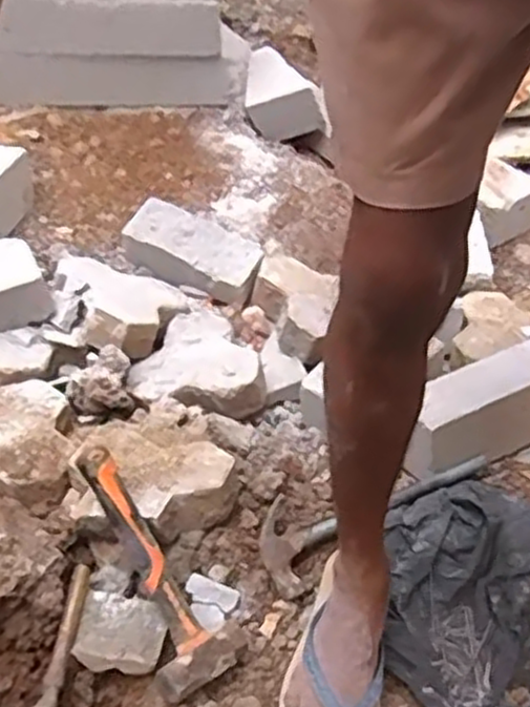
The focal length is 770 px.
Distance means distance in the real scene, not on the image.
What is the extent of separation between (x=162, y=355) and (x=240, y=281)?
192mm

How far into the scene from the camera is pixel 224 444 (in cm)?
101.3

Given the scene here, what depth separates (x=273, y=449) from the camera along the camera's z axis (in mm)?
1035

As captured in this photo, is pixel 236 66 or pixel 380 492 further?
pixel 236 66

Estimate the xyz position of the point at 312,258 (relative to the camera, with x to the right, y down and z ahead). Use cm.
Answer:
(8.5, -16.2, 135.9)

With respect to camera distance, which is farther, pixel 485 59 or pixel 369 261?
pixel 369 261

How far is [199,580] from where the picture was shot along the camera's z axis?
89.7 cm

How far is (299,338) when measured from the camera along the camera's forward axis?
117.1 cm

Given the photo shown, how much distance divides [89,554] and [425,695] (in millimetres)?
413

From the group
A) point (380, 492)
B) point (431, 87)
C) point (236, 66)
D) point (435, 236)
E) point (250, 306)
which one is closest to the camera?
point (431, 87)

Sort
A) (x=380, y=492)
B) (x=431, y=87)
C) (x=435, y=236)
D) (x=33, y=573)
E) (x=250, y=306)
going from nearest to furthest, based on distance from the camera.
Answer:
(x=431, y=87) → (x=435, y=236) → (x=380, y=492) → (x=33, y=573) → (x=250, y=306)

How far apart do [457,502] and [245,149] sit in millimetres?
854

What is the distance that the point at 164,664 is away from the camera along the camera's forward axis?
814 millimetres

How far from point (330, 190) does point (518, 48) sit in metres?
0.980

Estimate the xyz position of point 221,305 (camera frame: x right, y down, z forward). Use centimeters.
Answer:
(-6.4, -7.4, 125.2)

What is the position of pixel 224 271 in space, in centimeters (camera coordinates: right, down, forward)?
(-6.1, -12.8, 127.0)

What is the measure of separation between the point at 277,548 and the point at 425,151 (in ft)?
1.806

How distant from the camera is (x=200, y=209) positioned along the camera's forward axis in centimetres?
138.4

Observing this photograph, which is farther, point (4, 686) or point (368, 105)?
point (4, 686)

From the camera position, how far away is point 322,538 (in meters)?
0.940

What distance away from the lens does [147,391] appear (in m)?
1.119

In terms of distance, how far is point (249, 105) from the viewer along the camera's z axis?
1.663 meters

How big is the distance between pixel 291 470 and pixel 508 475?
30.2cm
